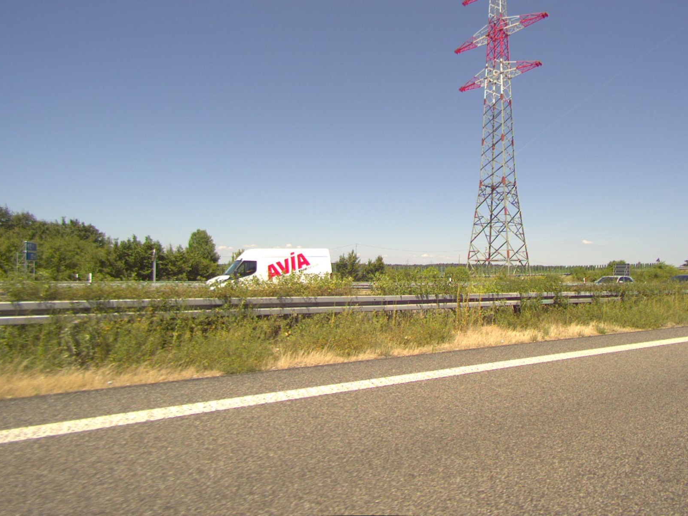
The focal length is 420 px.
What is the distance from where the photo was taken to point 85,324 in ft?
19.2

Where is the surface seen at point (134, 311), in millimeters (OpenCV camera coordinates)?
(-3163, 786, 6639)

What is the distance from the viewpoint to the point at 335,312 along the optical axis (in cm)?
795

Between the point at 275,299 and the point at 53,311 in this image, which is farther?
the point at 275,299

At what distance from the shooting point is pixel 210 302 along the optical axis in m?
7.20

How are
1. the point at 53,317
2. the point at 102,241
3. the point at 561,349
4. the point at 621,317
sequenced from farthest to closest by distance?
1. the point at 102,241
2. the point at 621,317
3. the point at 561,349
4. the point at 53,317

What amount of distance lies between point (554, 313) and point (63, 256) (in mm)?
41995

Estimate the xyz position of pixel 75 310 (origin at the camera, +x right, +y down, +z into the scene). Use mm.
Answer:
(-3918, 735, 6455)

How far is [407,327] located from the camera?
8090 millimetres

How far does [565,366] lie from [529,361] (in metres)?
0.47

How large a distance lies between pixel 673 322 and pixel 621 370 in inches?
266

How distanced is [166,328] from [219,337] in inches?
40.9

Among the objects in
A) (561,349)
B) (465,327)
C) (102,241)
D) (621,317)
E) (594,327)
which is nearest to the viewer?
(561,349)

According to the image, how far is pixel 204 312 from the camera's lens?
7.03 meters

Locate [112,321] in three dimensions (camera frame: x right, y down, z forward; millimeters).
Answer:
(-3385, 901, 6451)

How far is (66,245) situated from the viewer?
137ft

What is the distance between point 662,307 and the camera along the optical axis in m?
11.9

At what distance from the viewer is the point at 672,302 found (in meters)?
12.2

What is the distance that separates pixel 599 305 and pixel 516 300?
2.62m

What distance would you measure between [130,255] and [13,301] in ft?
121

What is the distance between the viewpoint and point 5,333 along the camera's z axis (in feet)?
19.6

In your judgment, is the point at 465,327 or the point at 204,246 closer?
the point at 465,327

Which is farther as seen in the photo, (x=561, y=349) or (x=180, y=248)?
(x=180, y=248)
